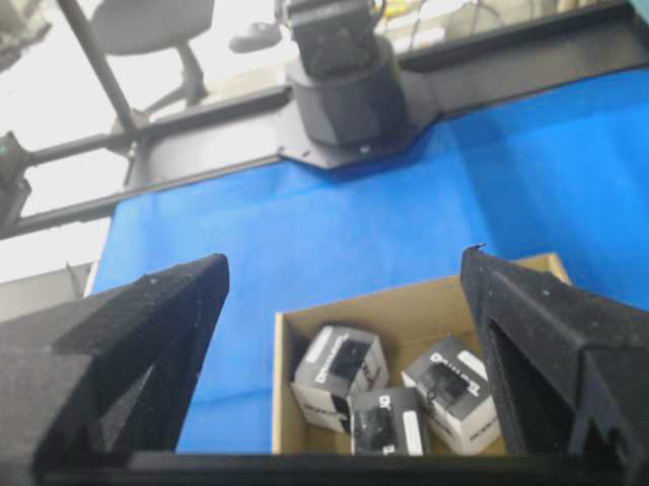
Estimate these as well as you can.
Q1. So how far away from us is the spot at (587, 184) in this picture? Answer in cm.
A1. Roughly 62.2 centimetres.

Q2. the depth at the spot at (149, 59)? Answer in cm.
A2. Roughly 174.2 centimetres from the viewpoint.

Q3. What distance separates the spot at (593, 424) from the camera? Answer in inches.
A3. Roughly 3.8 inches from the viewpoint.

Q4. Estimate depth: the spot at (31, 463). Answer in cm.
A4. That's 7.9 centimetres.

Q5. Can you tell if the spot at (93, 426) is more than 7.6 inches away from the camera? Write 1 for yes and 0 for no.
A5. 0

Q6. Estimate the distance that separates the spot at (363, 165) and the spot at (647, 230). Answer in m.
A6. Estimated: 0.294 metres.

